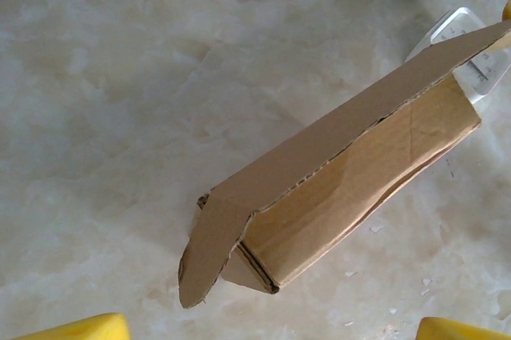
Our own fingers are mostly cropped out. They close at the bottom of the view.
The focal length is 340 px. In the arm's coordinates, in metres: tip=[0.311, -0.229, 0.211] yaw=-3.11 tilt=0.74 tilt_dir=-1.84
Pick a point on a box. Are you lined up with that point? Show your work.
Box: pixel (345, 189)
Where the gripper would land if it went straight down: (209, 306)
Gap right in the image: about 0.044 m
Gap up in the image: about 0.057 m
Image right, in the arm's axes = (cos(yaw), sin(yaw)) = (cos(-3.11), sin(-3.11)) = (-1.000, -0.032)
Image up, in the arm's axes = (-sin(yaw), cos(yaw)) = (0.032, -1.000)
Move = gap right * image right + gap up * image up = 0.044 * (-1.000, -0.032) + 0.057 * (0.032, -1.000) = (-0.042, -0.058) m
New position = tip + move = (0.311, -0.229) + (-0.042, -0.058) = (0.269, -0.287) m
Distance to move = sqrt((-0.042)^2 + (-0.058)^2) = 0.072 m
Lined up (within 0.02 m)? 0.072 >= 0.02, so no
